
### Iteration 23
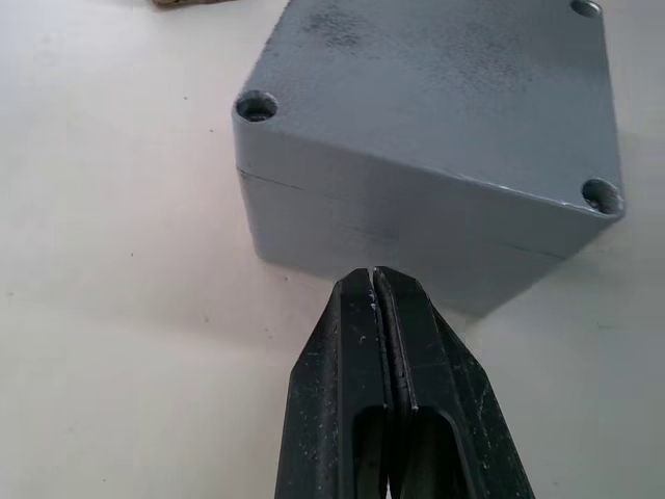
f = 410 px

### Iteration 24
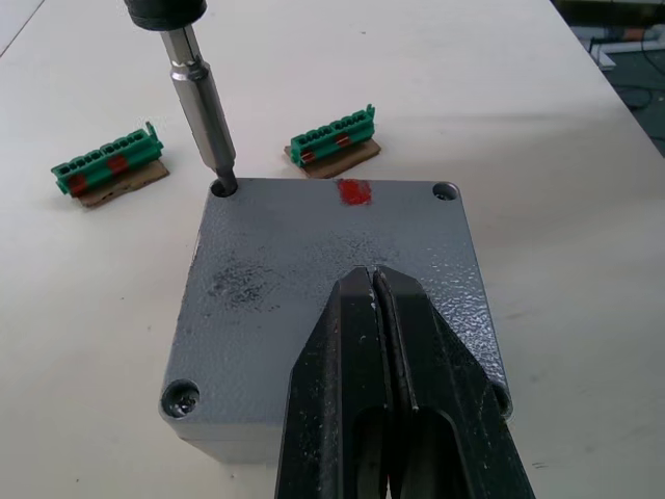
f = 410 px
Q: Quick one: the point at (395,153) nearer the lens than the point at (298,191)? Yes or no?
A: no
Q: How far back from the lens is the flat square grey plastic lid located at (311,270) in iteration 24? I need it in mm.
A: 103
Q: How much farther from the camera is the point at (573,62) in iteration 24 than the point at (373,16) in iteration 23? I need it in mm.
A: 164
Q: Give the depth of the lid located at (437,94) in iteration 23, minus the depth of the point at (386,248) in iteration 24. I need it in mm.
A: -25
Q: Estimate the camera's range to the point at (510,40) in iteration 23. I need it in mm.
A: 95
